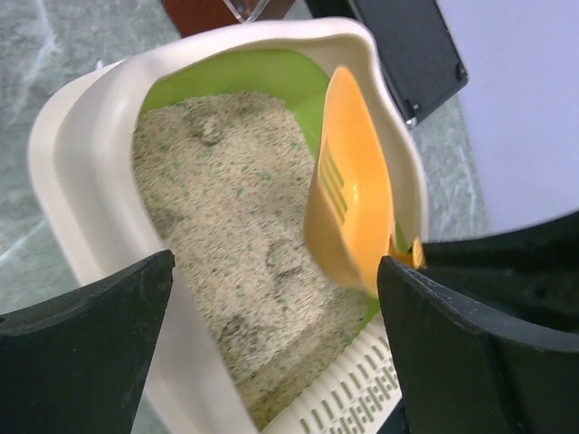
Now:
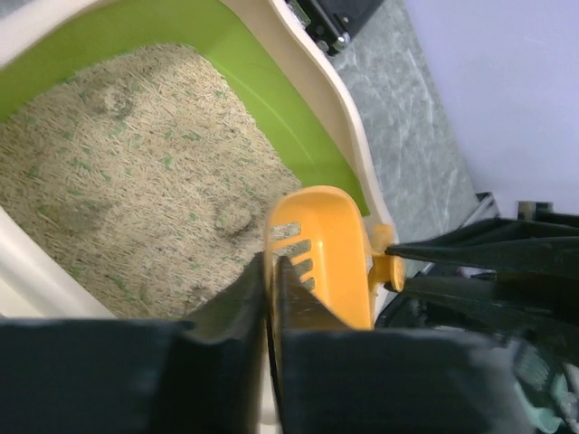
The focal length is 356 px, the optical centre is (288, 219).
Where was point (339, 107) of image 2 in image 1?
[410, 174]
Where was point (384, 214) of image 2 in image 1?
hidden
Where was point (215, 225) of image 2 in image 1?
[266, 261]
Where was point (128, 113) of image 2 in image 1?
[217, 142]
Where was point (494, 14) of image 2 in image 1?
[543, 130]
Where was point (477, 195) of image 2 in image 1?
hidden
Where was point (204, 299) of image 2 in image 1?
[242, 330]
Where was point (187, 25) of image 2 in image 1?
[285, 82]
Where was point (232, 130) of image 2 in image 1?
[298, 179]
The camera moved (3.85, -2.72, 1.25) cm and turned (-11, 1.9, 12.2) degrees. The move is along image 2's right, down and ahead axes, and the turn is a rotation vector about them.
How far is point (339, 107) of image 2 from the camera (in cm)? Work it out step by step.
Same point in image 1: (410, 174)
Lens distortion: small
With the camera's turn undone = (410, 174) rotated by (11, -1.9, -12.2) degrees = (383, 78)
Shift in x = 383 - 339 = 44 px
Pixels from centre = 383 - 288 = 95 px
Depth = (focal length * move right - pixels from centre * move ahead) / shift = (356 * 3.85 - 95 * 1.25) / 44 = (1370.6 - 118.75) / 44 = 1251.85 / 44 = 28.5 cm
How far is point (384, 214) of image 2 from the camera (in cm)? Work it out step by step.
Same point in image 1: hidden, so can't triangulate
Estimated depth: about 34.9 cm
